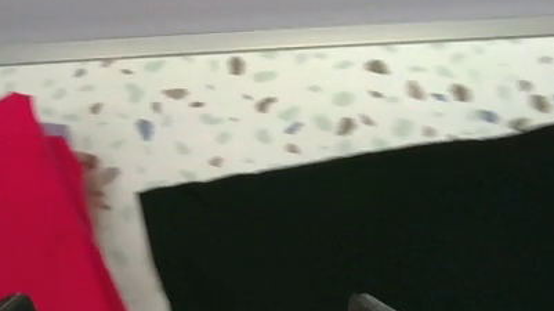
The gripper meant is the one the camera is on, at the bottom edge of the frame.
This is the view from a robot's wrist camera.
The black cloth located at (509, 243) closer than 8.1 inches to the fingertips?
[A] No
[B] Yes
[A] No
